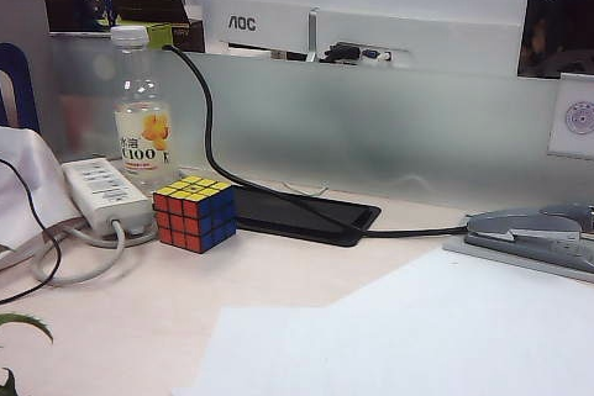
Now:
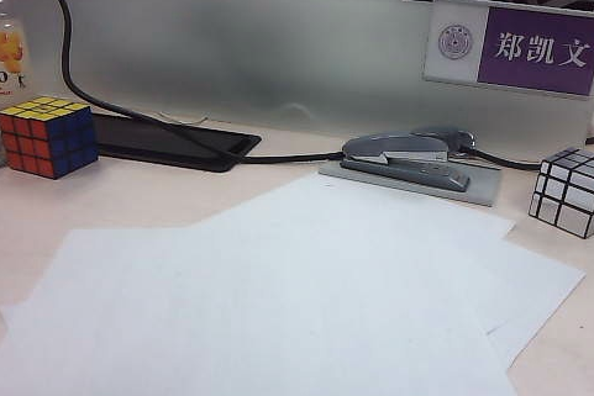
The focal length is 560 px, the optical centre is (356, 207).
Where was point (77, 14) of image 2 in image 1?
[215, 94]
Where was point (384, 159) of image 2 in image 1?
[510, 237]
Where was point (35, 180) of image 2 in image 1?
[183, 254]
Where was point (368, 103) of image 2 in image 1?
[488, 175]
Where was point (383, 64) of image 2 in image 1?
[505, 139]
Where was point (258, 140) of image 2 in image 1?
[378, 211]
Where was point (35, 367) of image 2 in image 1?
out of view
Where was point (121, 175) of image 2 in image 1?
[258, 250]
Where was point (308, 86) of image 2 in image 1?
[427, 159]
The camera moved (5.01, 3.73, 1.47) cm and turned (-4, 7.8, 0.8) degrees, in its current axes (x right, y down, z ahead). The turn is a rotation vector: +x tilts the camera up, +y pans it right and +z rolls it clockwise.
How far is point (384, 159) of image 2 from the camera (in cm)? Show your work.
Match in image 1: (510, 237)
Lens distortion: small
With the camera's turn undone = (510, 237) rotated by (4, -7.8, -0.8) degrees = (430, 196)
Parallax in x = 430 - 384 = 46 px
Pixels from centre = 430 - 356 = 74 px
Depth = (focal length * move right - pixels from centre * move ahead) / parallax = (560 * 5.01 - 74 * 1.47) / 46 = (2805.6 - 108.78) / 46 = 2696.82 / 46 = 58.6 cm
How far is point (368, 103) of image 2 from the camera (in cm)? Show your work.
Match in image 1: (488, 175)
Lens distortion: small
With the camera's turn undone = (488, 175) rotated by (4, -7.8, -0.8) degrees = (409, 135)
Parallax in x = 409 - 368 = 41 px
Pixels from centre = 409 - 356 = 53 px
Depth = (focal length * move right - pixels from centre * move ahead) / parallax = (560 * 5.01 - 53 * 1.47) / 41 = (2805.6 - 77.91) / 41 = 2727.69 / 41 = 66.5 cm
